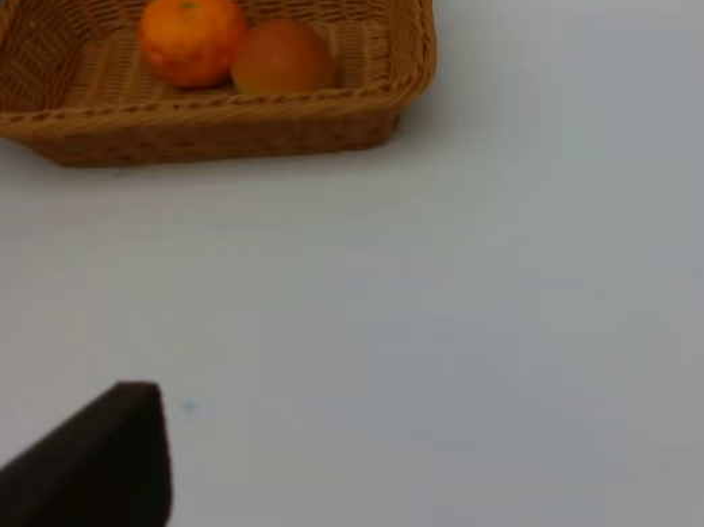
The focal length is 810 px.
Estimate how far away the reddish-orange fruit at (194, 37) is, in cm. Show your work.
Physical size ~ 6.4 cm
Opposite edges: (143, 17), (233, 52)
Size in pixels = sqrt((233 - 143)**2 + (52 - 17)**2) = 97 px
Depth = focal length * physical size / size in pixels = 810 * 6.4 / 97 = 53.4 cm
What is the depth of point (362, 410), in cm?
41.9
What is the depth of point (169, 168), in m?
0.555
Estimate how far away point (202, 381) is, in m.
0.438
